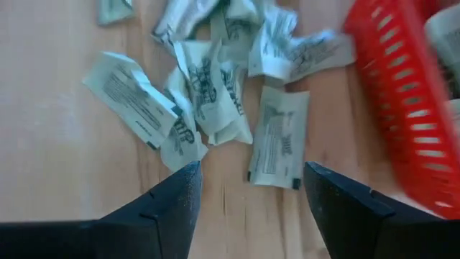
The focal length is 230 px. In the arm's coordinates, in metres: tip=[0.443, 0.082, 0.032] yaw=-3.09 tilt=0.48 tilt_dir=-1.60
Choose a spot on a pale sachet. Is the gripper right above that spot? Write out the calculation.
Pale sachet: at (277, 160)
Going straight down, the gripper lands at: (247, 167)
Gap right in the picture ≈ 0.018 m
Gap up in the picture ≈ 0.004 m
Picture right, in the arm's axes = (cos(yaw), sin(yaw)) = (cos(-3.09), sin(-3.09)) = (-0.999, -0.052)
Picture up, in the arm's axes = (-sin(yaw), cos(yaw)) = (0.052, -0.999)
Move = gap right × picture right + gap up × picture up = 0.018 × (-0.999, -0.052) + 0.004 × (0.052, -0.999) = (-0.018, -0.005) m
New position = tip + move = (0.443, 0.082) + (-0.018, -0.005) = (0.425, 0.077) m
Distance to move = √((-0.018)² + (-0.005)²) = 0.019 m
Lined up (within 0.02 m)? 0.019 < 0.02, so yes
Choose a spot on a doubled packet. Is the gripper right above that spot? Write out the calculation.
Doubled packet: at (197, 53)
Going straight down, the gripper lands at: (247, 167)
Gap right in the picture ≈ -0.031 m
Gap up in the picture ≈ 0.069 m
Picture right, in the arm's axes = (cos(yaw), sin(yaw)) = (cos(-3.09), sin(-3.09)) = (-0.999, -0.052)
Picture up, in the arm's axes = (-sin(yaw), cos(yaw)) = (0.052, -0.999)
Move = gap right × picture right + gap up × picture up = -0.031 × (-0.999, -0.052) + 0.069 × (0.052, -0.999) = (0.035, -0.067) m
New position = tip + move = (0.443, 0.082) + (0.035, -0.067) = (0.478, 0.015) m
Distance to move = √(0.035² + (-0.067)²) = 0.076 m
Lined up (within 0.02 m)? 0.076 ≥ 0.02, so no
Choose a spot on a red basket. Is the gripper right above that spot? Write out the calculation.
Red basket: at (397, 64)
Going straight down, the gripper lands at: (247, 167)
Gap right in the picture ≈ 0.074 m
Gap up in the picture ≈ 0.054 m
Picture right, in the arm's axes = (cos(yaw), sin(yaw)) = (cos(-3.09), sin(-3.09)) = (-0.999, -0.052)
Picture up, in the arm's axes = (-sin(yaw), cos(yaw)) = (0.052, -0.999)
Move = gap right × picture right + gap up × picture up = 0.074 × (-0.999, -0.052) + 0.054 × (0.052, -0.999) = (-0.071, -0.058) m
New position = tip + move = (0.443, 0.082) + (-0.071, -0.058) = (0.372, 0.024) m
Distance to move = √((-0.071)² + (-0.058)²) = 0.092 m
Lined up (within 0.02 m)? 0.092 ≥ 0.02, so no
